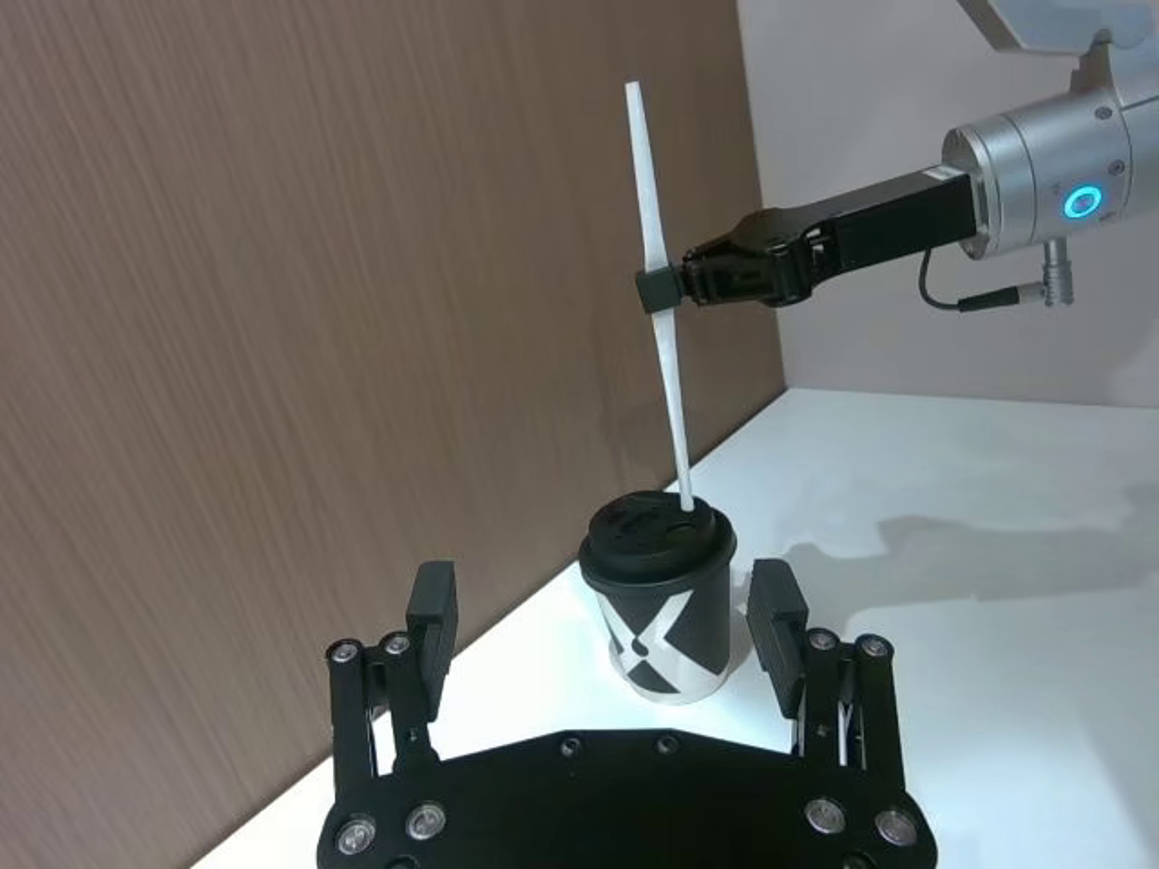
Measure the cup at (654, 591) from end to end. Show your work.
Real size ≈ 12.3 cm
Edge pixels: (648, 698), (661, 492)
Size in the image = √((661 - 648)² + (698 - 492)²) = 206 px
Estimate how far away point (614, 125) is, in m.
0.581
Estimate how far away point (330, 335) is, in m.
0.418
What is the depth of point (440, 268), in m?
0.471
